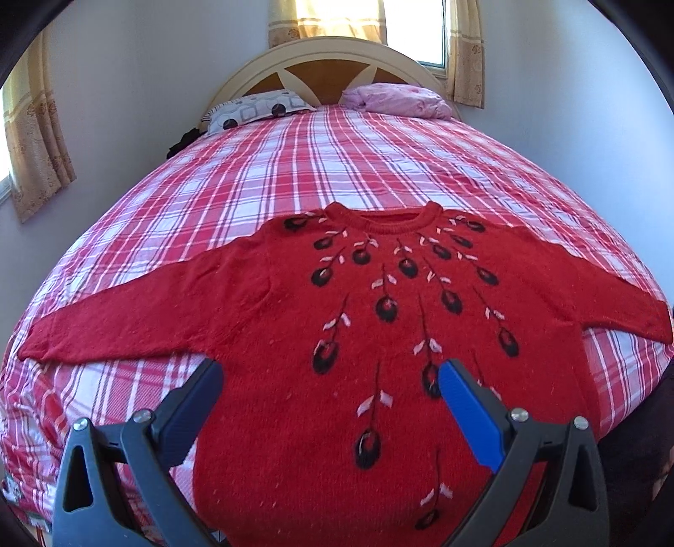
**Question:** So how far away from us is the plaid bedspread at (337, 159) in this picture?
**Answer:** 54.8 cm.

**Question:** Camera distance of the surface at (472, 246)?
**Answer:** 28.5 cm.

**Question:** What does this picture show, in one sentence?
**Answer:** It shows a bedroom where a red patterned sweater is laid out on a plaid-covered bed, with a gripper's two fingers in the foreground.

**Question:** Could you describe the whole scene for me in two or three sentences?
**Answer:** A red long-sleeved sweater with dark oval motifs and small pale leaf shapes is spread out on a bed with a red and white plaid cover. Two pillows rest near a headboard at the far end, with patterned curtains hanging at the windows. Two gripper fingers reach in from the bottom of the view.

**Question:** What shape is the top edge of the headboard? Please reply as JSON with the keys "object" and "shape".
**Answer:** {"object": "headboard", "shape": "arched"}

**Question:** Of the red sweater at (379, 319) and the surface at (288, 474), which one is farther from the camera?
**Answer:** The red sweater at (379, 319).

